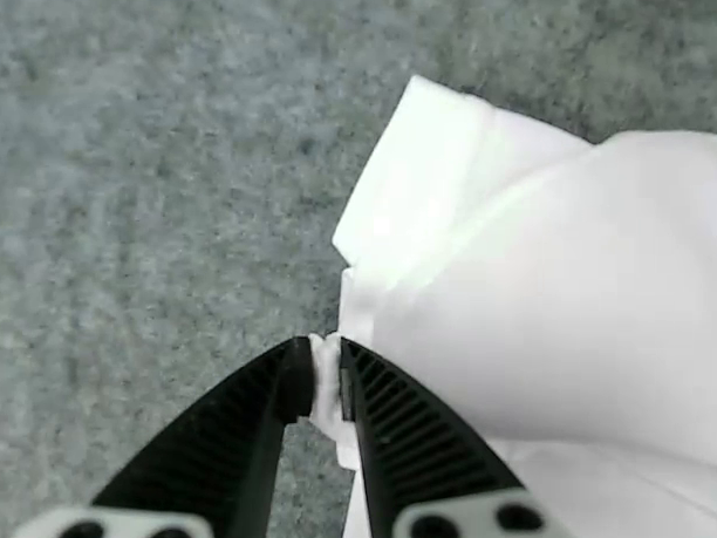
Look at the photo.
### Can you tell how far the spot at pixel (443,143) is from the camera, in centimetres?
That's 12.1 cm.

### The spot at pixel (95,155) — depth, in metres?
Estimated at 0.124 m.

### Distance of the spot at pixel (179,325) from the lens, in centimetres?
Roughly 13.2 cm.

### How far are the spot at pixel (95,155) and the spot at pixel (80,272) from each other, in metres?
About 0.029 m apart.

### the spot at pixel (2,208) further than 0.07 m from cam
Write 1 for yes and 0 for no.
1

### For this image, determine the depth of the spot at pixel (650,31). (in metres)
Somewhere near 0.126 m.

